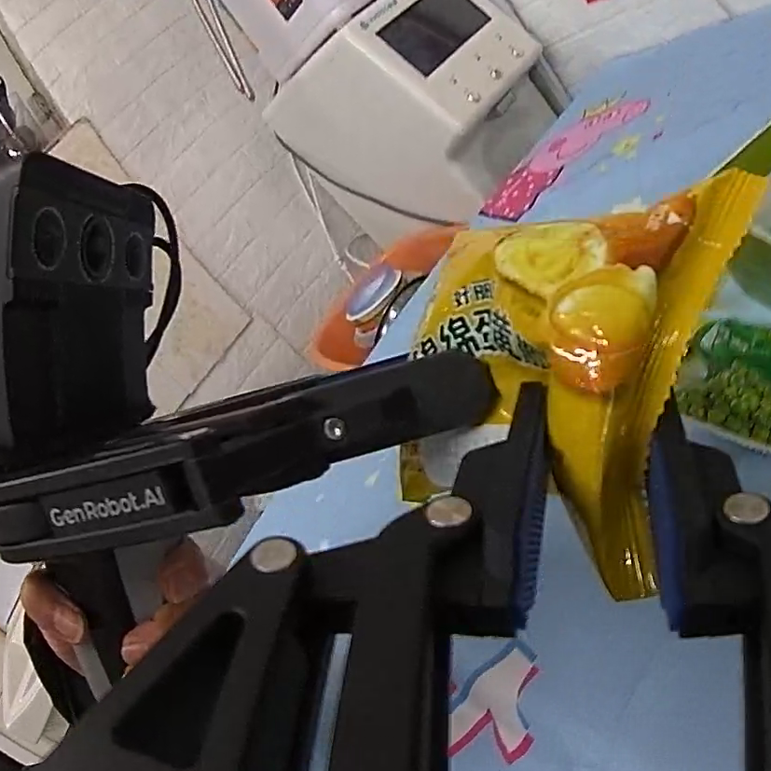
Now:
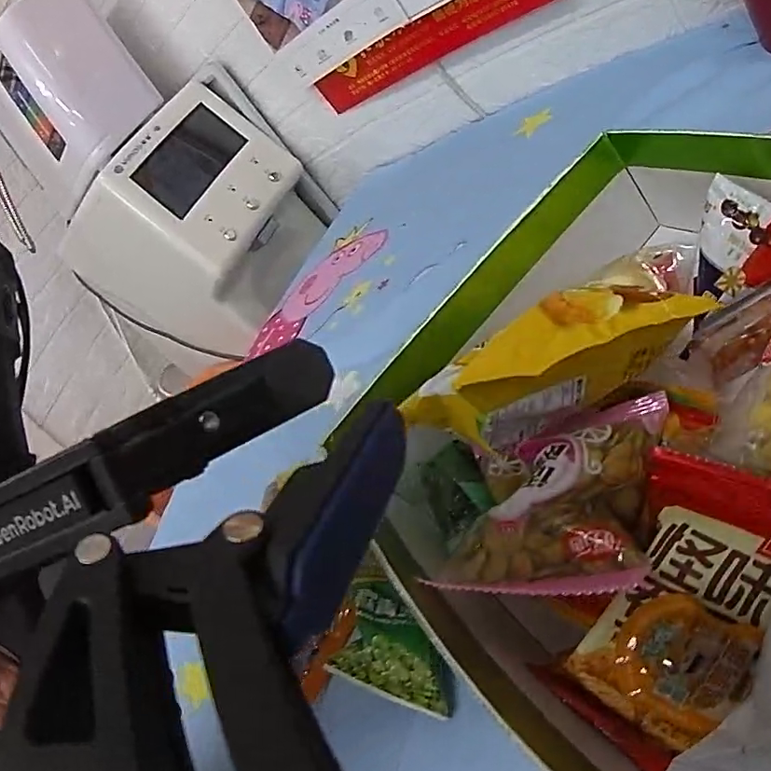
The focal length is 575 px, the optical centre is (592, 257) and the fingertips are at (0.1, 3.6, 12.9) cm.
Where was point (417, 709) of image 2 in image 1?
[754, 447]
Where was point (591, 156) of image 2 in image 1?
out of view
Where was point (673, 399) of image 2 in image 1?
out of view
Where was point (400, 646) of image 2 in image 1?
[755, 373]
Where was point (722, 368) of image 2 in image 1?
out of view
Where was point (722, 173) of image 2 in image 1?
out of view
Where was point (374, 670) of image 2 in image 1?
[724, 400]
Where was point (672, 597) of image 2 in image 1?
out of view
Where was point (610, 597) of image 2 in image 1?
out of view
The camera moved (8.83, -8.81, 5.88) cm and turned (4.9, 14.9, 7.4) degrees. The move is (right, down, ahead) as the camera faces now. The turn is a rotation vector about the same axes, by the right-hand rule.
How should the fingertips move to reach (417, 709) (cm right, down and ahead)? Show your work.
In image 1: (754, 447)
Lens distortion: too large to triangulate
Estimated depth ~ 16.8 cm
Right of the camera ~ -7.0 cm
Down from the camera ~ 18.1 cm
Offset = (right, down, depth) - fingertips = (-7.0, 18.1, 16.8) - (0.1, 3.6, 12.9) = (-7.1, 14.5, 3.9) cm
If I closed now, would that point be between the fingertips? no
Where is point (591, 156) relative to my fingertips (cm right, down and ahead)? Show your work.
In image 1: out of view, so can't triangulate
Estimated depth ~ 28.3 cm
Right of the camera = (x - centre x) * depth / focal length = (591 - 592) * 28.3 / 575 = 0.0 cm
Down from the camera = (y - centre y) * depth / focal length = (156 - 257) * 28.3 / 575 = -5.0 cm
Offset = (right, down, depth) - fingertips = (0.0, -5.0, 28.3) - (0.1, 3.6, 12.9) = (-0.1, -8.6, 15.4) cm
If I closed now, would that point be between the fingertips? no
